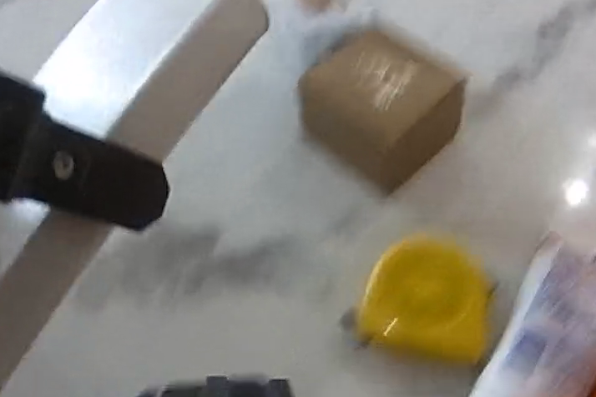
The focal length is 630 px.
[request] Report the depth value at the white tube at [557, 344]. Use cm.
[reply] 22.8 centimeters
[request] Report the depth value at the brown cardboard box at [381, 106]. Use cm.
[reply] 26.8 centimeters
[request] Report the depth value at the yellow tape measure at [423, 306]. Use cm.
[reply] 24.8 centimeters
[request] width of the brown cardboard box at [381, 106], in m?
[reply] 0.075 meters
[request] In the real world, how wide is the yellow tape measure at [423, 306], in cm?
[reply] 5.5 centimeters
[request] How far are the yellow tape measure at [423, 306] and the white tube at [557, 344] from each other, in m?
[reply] 0.058 meters
